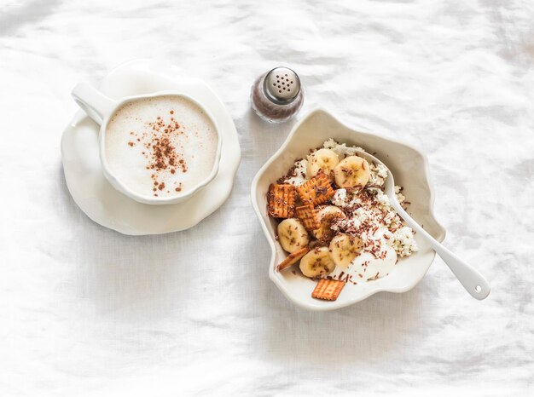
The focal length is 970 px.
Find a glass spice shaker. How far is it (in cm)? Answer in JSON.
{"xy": [277, 94], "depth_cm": 83.0}
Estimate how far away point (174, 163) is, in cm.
79.5
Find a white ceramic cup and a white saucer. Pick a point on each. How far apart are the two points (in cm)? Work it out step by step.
White ceramic cup: at (104, 115), depth ≈ 78.6 cm
White saucer: at (116, 201), depth ≈ 82.5 cm
Gap in the image plane ≈ 7.0 cm
Depth gap = 82.5 - 78.6 = 3.9 cm
Distance = sqrt(gap in the image plane^2 + depth gap^2) = sqrt(7.0^2 + 3.9^2) = 8.0 cm
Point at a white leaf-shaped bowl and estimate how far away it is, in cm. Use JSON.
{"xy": [404, 176], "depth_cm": 85.2}
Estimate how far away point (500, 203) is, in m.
0.901
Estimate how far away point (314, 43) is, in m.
0.898
